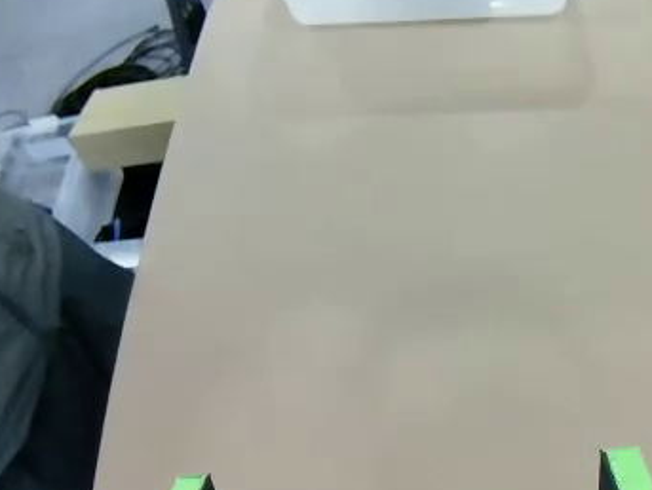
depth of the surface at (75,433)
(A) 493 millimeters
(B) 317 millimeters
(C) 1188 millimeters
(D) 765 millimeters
D
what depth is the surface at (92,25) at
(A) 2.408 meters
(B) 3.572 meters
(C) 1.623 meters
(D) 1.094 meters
A
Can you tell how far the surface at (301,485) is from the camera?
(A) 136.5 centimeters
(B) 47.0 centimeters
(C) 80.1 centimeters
B
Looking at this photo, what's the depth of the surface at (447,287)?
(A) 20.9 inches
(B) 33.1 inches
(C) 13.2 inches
A
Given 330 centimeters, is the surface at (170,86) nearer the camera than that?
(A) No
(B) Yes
B
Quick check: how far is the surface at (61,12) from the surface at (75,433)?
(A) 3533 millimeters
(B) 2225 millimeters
B
